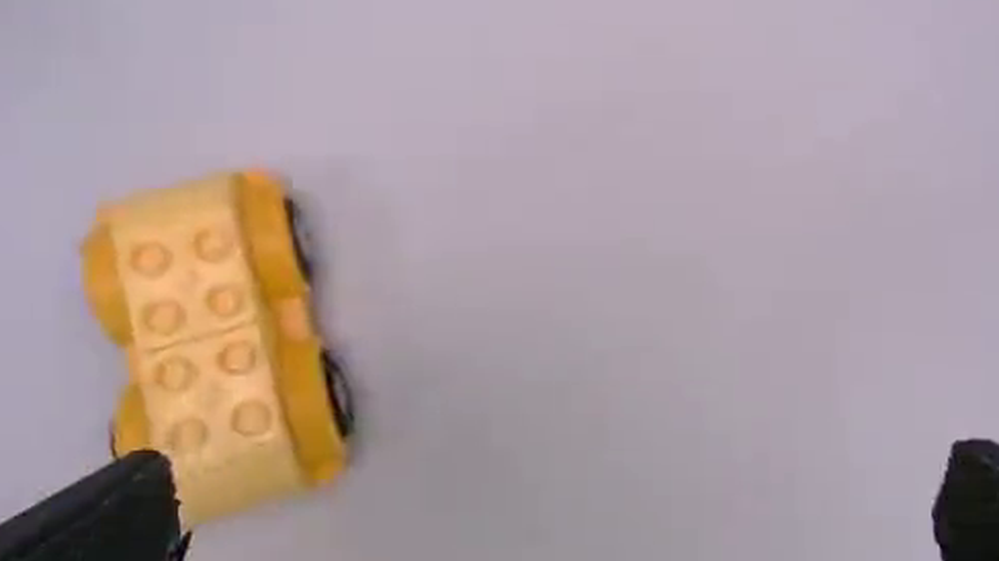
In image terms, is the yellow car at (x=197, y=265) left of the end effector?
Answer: Yes.
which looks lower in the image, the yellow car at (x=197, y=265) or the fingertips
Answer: The fingertips.
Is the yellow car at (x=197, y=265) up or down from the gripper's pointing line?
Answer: down
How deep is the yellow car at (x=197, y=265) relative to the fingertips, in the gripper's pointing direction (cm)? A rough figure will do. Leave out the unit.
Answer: 11
